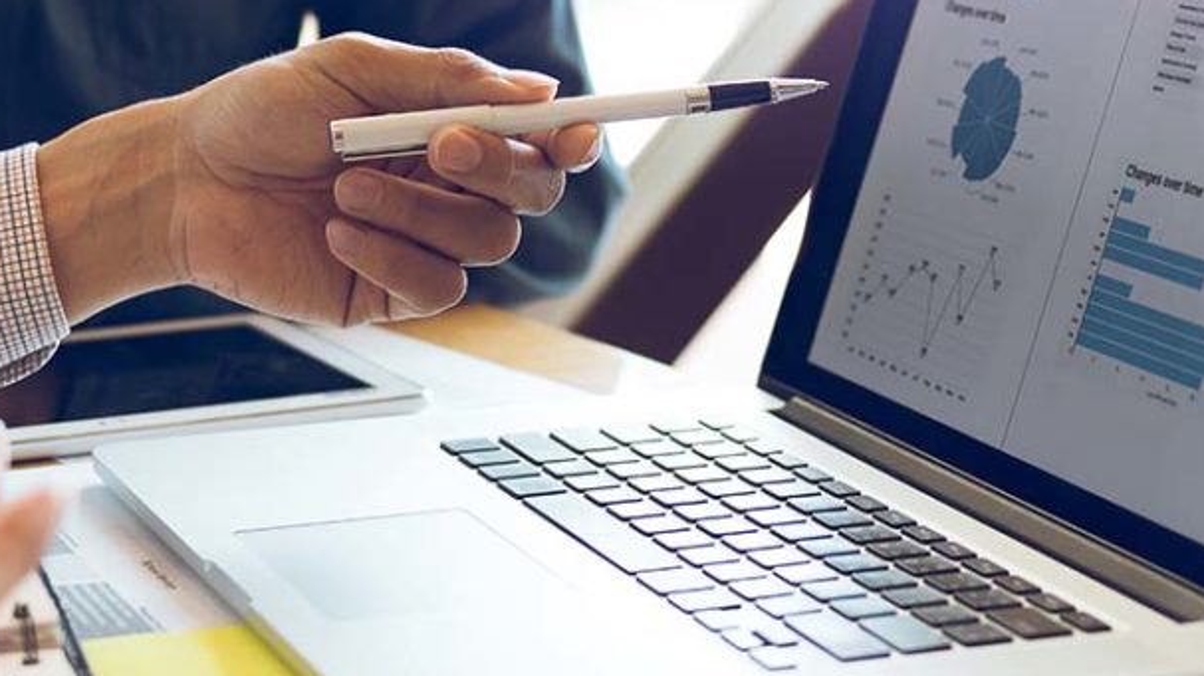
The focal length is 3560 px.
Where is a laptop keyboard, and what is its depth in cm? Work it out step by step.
Pixel: (766, 544)
Edges: (441, 445), (1101, 629)
Apparent span = sqrt((1101 - 441)**2 + (629 - 445)**2) = 685 px
Actual span ~ 19.8 cm
Distance from the camera = focal length * actual span / apparent span = 3560 * 19.8 / 685 = 102.9 cm
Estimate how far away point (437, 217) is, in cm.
111.3
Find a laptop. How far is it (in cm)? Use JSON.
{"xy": [968, 320], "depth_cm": 107.9}
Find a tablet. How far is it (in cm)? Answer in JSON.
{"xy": [171, 385], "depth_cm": 125.8}
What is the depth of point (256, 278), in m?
1.135
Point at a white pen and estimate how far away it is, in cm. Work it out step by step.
Pixel: (548, 117)
Edges: (330, 139), (824, 86)
Apparent span = sqrt((824 - 330)**2 + (139 - 86)**2) = 497 px
Actual span ~ 14.8 cm
Distance from the camera = focal length * actual span / apparent span = 3560 * 14.8 / 497 = 106.0 cm
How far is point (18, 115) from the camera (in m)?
1.560
